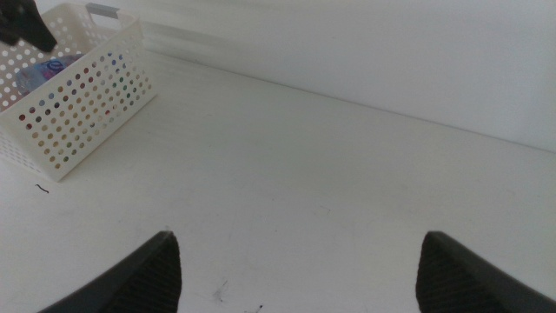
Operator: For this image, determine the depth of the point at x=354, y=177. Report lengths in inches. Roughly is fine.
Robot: approximately 22 in
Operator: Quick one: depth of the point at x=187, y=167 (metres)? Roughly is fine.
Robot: approximately 0.58 m
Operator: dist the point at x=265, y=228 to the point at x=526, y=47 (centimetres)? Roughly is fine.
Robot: approximately 38 cm
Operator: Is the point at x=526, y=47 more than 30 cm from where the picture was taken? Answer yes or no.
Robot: yes
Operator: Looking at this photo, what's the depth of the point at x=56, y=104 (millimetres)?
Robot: approximately 527 mm
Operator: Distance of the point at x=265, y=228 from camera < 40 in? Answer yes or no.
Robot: yes
